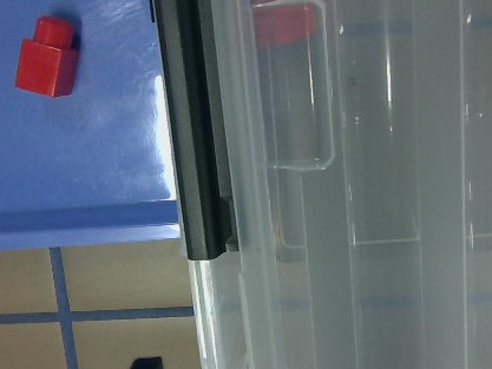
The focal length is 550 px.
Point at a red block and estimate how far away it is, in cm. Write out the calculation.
Position in the image: (47, 63)
Edges: (42, 94), (55, 18)
Apparent span = sqrt((55 - 42)^2 + (94 - 18)^2) = 77 px
True span: about 5.7 cm
Distance = focal length * true span / apparent span = 550 * 5.7 / 77 = 40.7 cm
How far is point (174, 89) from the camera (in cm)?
26.7
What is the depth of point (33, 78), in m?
0.410
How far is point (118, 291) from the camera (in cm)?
48.4
